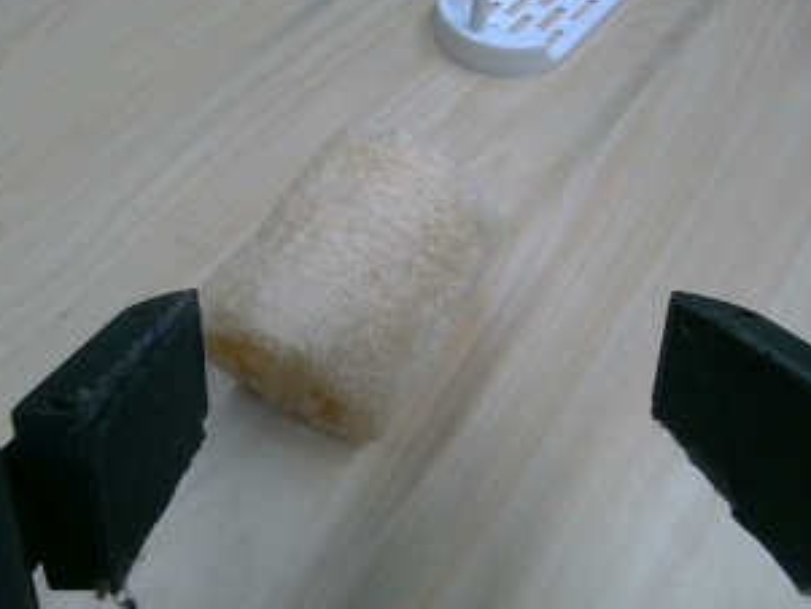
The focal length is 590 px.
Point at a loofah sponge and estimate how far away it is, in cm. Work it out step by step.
Position in the image: (354, 278)
Endpoints: (269, 214), (437, 349)
Size in the image = √((437 − 269)² + (349 − 214)²) = 216 px
Physical size ≈ 5.8 cm
Distance from the camera = focal length × physical size / size in the image = 590 × 5.8 / 216 = 15.8 cm
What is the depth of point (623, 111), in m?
0.25
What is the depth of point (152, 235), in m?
0.23
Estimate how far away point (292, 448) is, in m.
0.18
